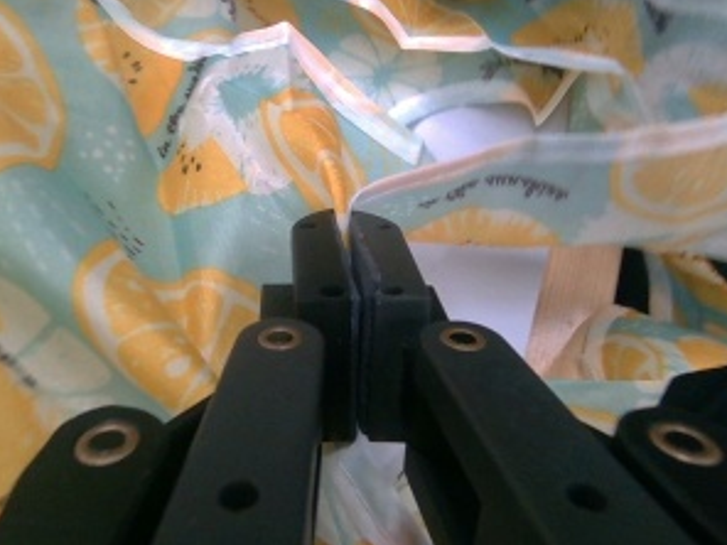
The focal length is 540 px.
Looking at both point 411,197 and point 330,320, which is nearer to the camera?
point 330,320

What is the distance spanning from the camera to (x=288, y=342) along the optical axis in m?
0.080

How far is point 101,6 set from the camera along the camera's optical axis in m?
0.165

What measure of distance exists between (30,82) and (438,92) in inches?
5.30

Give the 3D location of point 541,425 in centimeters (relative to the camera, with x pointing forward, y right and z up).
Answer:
(6.3, 2.0, -1.7)

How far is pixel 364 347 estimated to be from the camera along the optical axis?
0.092 metres

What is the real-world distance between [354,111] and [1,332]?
0.412ft

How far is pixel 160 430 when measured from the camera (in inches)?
2.39

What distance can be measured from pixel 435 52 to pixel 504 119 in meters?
0.034

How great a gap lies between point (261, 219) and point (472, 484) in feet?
0.375

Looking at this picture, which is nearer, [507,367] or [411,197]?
[507,367]

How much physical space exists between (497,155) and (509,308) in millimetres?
66

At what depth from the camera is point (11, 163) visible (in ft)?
0.481

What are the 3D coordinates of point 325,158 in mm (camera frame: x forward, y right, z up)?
(159, -12, 34)

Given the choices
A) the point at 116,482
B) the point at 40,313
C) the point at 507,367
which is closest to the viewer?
the point at 116,482

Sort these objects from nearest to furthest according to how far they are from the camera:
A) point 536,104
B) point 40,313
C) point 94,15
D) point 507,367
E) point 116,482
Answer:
point 116,482
point 507,367
point 40,313
point 94,15
point 536,104

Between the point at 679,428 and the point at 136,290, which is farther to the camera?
the point at 136,290

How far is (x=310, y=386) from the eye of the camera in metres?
0.068

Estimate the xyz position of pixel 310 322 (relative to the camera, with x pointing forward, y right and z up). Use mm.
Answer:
(88, -9, -8)

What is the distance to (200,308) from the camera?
15.4 cm

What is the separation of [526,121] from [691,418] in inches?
5.89

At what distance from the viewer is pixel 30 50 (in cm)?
15.9

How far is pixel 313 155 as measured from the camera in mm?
161
